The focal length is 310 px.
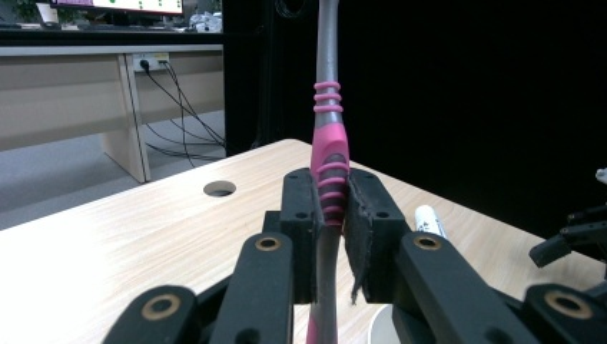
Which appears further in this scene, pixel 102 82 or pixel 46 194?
pixel 46 194

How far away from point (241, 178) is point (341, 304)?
0.933 feet

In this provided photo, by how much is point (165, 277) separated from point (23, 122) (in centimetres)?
137.5

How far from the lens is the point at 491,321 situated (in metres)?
0.049

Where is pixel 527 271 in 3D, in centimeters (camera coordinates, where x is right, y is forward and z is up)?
(27.3, 37.6, -12.1)

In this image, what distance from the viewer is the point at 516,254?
0.403m

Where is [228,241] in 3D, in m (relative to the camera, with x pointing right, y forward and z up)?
(-0.091, 0.377, -0.084)

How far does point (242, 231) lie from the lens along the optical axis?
39.6 cm

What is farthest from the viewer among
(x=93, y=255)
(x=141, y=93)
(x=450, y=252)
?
(x=141, y=93)

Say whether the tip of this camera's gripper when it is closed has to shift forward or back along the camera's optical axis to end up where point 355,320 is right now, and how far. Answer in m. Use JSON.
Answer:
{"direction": "forward", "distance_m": 0.179}

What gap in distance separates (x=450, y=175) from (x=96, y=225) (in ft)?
2.499

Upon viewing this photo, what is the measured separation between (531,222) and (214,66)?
1.581 m

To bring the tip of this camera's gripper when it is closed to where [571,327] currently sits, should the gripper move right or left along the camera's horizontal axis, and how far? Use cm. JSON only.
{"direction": "right", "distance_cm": 3.4}

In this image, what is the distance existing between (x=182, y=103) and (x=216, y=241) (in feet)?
4.787

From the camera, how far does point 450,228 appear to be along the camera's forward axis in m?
0.442

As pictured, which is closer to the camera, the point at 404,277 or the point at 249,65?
the point at 404,277

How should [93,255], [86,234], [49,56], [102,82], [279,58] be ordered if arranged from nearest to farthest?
1. [93,255]
2. [86,234]
3. [279,58]
4. [49,56]
5. [102,82]

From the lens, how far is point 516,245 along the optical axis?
16.54 inches

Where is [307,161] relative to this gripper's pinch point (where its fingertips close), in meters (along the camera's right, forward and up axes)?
(-0.003, 0.494, 0.029)

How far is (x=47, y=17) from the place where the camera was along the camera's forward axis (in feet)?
4.639

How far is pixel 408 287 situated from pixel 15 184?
214.2 cm

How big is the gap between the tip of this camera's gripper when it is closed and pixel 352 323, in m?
0.223

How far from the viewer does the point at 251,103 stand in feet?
4.766

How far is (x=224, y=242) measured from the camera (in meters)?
0.374

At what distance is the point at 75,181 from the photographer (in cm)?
166.6

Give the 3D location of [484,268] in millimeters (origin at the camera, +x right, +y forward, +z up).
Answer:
(218, 372, -116)

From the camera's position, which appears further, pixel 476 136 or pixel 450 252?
pixel 476 136
